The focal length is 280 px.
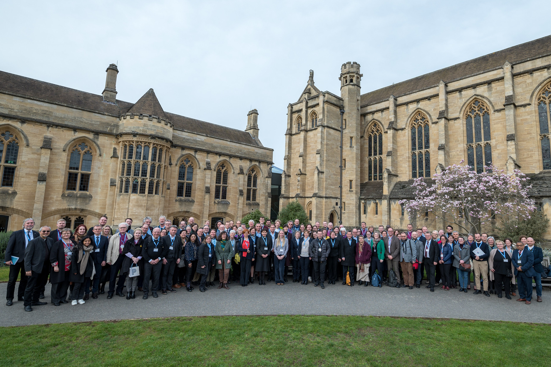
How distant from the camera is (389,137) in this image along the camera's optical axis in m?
24.7

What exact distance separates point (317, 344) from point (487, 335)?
10.9 ft

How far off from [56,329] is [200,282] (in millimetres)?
3739

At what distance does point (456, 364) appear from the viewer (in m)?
4.12

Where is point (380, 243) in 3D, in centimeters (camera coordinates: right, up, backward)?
(350, -202, -913)

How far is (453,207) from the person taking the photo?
18787mm

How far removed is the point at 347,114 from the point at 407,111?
530cm

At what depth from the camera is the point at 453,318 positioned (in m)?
6.09

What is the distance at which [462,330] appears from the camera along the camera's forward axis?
5.37 meters

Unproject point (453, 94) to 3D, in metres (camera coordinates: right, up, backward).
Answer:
(14.49, 7.21, -22.33)

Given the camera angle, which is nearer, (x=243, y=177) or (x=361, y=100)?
(x=243, y=177)

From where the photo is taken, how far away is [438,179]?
19.2m

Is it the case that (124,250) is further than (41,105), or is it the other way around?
(41,105)

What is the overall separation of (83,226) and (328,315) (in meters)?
6.18

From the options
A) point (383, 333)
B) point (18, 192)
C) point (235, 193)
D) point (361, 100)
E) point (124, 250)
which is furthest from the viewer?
point (361, 100)

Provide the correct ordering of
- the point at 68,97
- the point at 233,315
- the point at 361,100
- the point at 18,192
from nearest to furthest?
the point at 233,315
the point at 18,192
the point at 68,97
the point at 361,100

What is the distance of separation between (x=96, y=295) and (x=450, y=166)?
21.7 meters

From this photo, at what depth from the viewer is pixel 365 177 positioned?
89.2 ft

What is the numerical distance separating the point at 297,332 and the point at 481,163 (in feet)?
71.8

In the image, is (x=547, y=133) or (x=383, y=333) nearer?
(x=383, y=333)

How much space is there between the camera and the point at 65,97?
2106 cm

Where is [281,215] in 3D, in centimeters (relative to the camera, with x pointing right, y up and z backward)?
(55, -276, -2395)

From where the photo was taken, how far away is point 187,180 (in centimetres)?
2435
